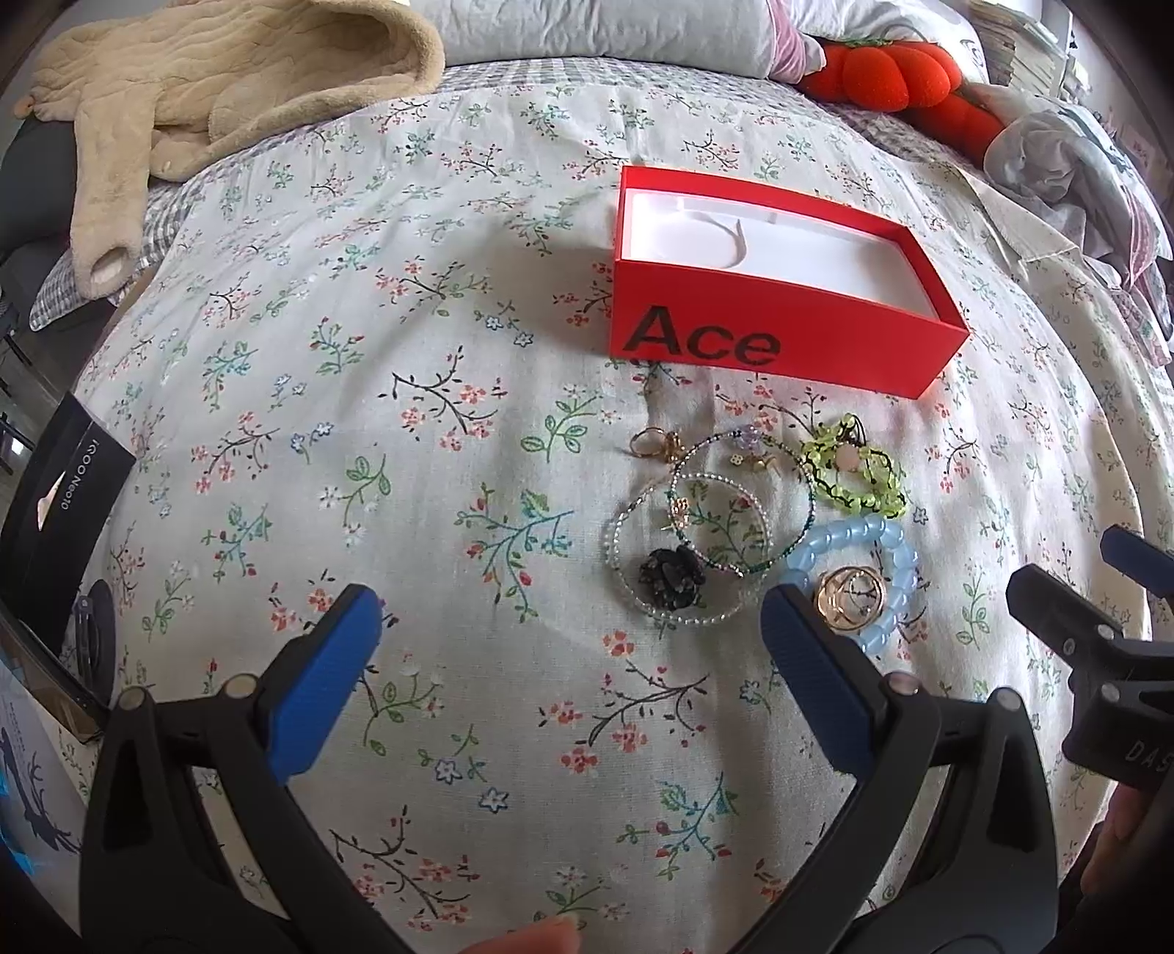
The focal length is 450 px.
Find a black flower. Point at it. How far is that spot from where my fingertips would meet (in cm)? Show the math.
Where the fingertips would meet: pixel (566, 580), depth ≈ 13.1 cm
Black flower: pixel (668, 577), depth ≈ 15.5 cm
Forward = object depth − fingertip depth = 15.5 − 13.1 = 2.4 cm
Right of the fingertips ≈ 3.6 cm
Down from the fingertips ≈ 0.6 cm
Total distance = √(forward² + right² + down²) = √(2.4² + 3.6² + 0.6²) = 4.4 cm
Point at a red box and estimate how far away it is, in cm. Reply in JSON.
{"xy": [770, 346], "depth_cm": 18.6}
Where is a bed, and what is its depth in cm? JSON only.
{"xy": [412, 309], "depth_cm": 23.0}
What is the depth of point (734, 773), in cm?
12.1
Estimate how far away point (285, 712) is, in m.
0.06
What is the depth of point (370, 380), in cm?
19.9
